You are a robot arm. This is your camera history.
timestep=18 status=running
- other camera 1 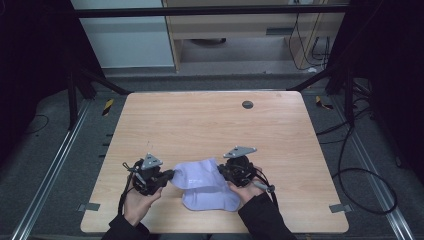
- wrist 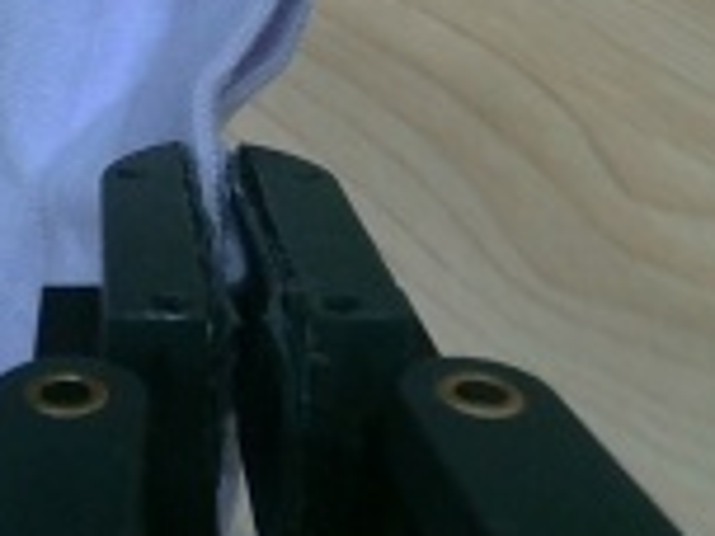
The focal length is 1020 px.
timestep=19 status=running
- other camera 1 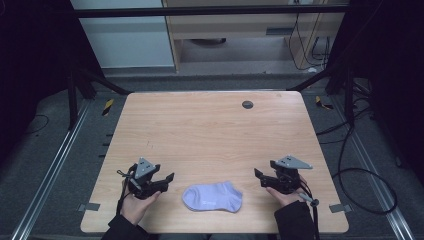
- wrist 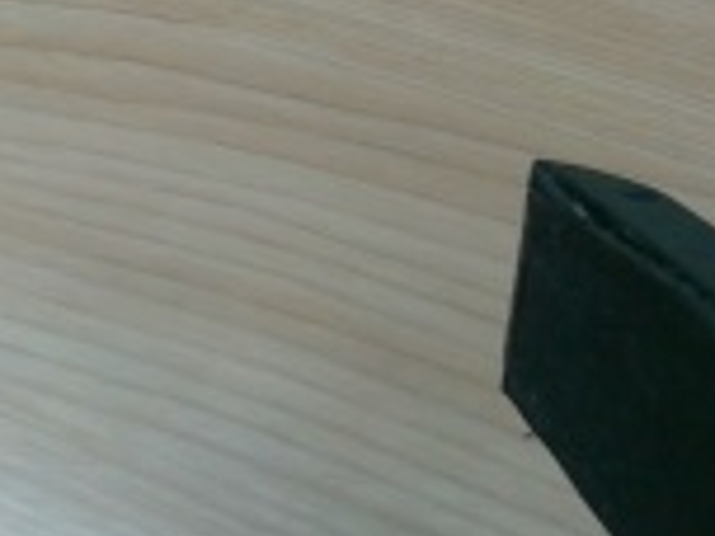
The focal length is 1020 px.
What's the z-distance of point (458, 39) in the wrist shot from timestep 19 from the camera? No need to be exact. That's 20 centimetres.
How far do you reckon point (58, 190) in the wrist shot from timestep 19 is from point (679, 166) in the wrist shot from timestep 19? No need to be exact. My estimate is 11 centimetres.
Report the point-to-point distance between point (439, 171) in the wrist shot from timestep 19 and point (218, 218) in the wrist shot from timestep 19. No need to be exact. About 4 centimetres apart.
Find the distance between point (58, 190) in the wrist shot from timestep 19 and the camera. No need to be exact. Looks like 18 centimetres.
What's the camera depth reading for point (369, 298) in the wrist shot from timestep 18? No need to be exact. Maybe 8 centimetres.
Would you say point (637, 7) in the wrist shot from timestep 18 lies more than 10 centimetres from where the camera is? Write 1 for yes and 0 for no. 1
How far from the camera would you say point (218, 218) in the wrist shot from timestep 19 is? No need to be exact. About 17 centimetres.
